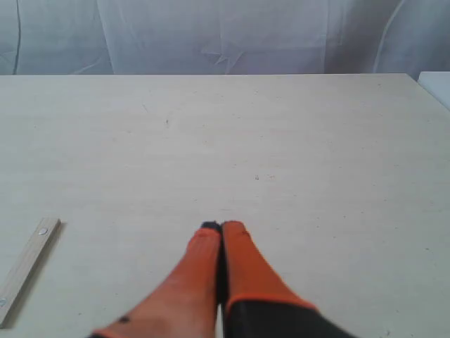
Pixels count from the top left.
The lateral shift required before the jaws line up with the holed stick seen at (x=27, y=269) is 173 millimeters to the left.
Relative to where the jaws point in the wrist view, the holed stick seen at (x=27, y=269) is 133 millimeters down.
